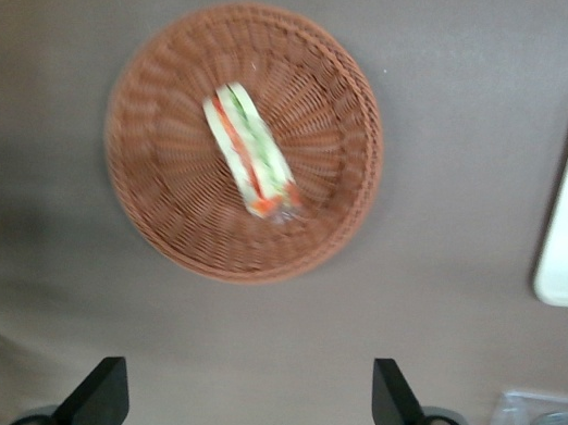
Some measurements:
Query: Tell me the distance from the camera to pixel (449, 361). Measure in cm. Digits only.
Result: 56.3
Query: Give me the depth of pixel (419, 33). Measure in cm. Digits only.
Result: 46.4
Query: How far into the scene is pixel (536, 79), counting from the camera (cm)? Digits only.
Result: 47.0
Query: camera to pixel (245, 294) distance pls
Measure in cm. Digits only.
Result: 55.2
Query: Quick one: depth of pixel (342, 10) (cm)? Digits only.
Result: 46.2
